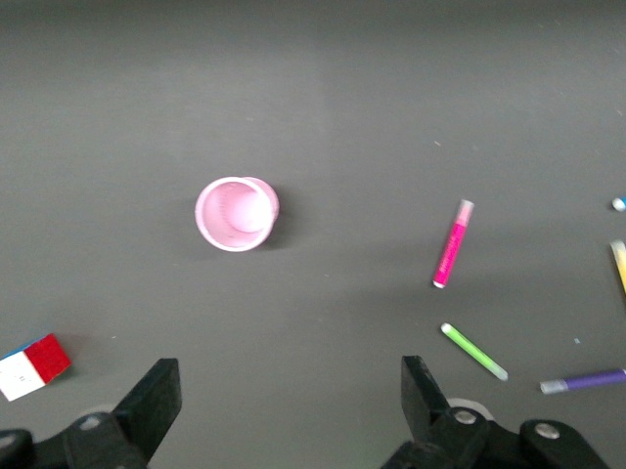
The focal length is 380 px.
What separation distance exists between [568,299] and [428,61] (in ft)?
1.354

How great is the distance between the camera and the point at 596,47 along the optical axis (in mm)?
506

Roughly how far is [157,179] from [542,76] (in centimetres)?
55.3

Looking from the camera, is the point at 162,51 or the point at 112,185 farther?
the point at 112,185

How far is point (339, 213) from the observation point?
1.801ft

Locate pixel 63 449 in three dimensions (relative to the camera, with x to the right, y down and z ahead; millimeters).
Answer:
(-67, 56, 100)

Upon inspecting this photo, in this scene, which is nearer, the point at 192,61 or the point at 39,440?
the point at 192,61

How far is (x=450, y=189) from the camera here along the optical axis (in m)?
0.543

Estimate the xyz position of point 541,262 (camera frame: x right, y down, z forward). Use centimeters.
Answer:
(33.7, 3.5, 56.3)

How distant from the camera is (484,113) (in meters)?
0.522

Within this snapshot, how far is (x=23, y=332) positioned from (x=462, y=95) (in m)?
0.743

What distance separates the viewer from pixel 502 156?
1.750ft

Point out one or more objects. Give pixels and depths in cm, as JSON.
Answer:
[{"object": "pink marker", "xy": [452, 245], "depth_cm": 55.1}, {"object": "small coloured cube", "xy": [34, 364], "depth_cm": 53.7}, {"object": "pink cup", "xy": [237, 214], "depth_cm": 54.8}]

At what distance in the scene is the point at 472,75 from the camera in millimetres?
512

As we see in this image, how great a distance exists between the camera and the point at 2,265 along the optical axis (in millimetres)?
563

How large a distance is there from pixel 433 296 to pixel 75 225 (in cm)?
54.2

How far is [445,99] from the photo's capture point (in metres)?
0.518

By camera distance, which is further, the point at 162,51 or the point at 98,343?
the point at 98,343
